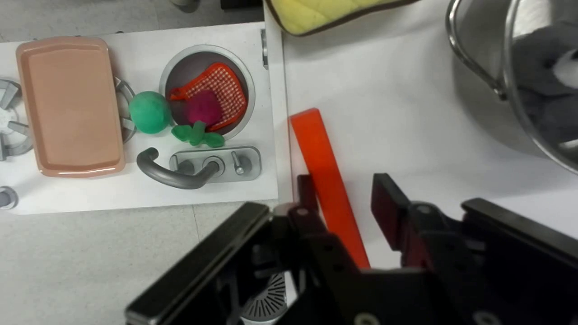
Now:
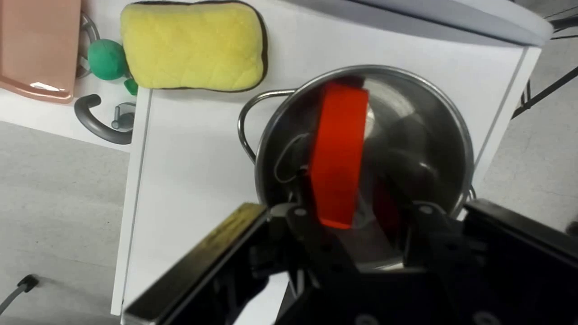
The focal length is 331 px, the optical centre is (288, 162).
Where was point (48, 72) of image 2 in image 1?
[93, 145]
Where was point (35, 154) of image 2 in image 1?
[86, 248]
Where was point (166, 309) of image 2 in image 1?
on the gripper
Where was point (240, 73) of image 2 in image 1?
out of view
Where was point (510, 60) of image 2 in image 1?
out of view
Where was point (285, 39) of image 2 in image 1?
out of view
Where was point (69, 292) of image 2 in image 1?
out of view
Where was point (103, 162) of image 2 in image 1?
[153, 235]
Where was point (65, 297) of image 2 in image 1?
out of view
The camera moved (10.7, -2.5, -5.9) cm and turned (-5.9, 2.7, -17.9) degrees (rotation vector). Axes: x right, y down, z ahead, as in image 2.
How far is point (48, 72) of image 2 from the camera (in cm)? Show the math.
Same point in image 1: (93, 145)
Lens distortion: small
Without the rotation = (93, 145) rotated by (5.9, -2.7, 17.9) degrees = (88, 45)
Disparity in x = 88 - 48 = 40 px
Pixels from centre = 88 - 288 = -200 px
Depth = (focal length · move right - pixels from centre · move ahead) / disparity = (331 · 10.7 - (-200) · (-5.9)) / 40 = (3541.7 - 1180) / 40 = 2361.7 / 40 = 59.0 cm
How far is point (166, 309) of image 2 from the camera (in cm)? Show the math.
Same point in image 1: it moves with the camera, so can't triangulate
Depth by eye ≈ 8.2 cm
